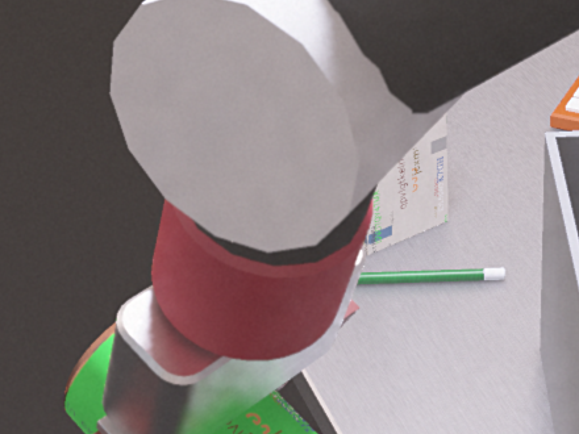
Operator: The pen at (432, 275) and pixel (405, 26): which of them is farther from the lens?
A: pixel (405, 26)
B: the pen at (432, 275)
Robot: B
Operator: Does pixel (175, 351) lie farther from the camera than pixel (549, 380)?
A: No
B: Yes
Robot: A
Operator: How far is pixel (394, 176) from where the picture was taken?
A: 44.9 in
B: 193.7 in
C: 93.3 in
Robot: A
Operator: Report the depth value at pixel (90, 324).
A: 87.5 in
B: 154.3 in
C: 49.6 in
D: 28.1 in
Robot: A
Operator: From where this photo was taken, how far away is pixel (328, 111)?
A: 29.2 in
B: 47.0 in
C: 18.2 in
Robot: C
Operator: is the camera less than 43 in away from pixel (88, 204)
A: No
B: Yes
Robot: A
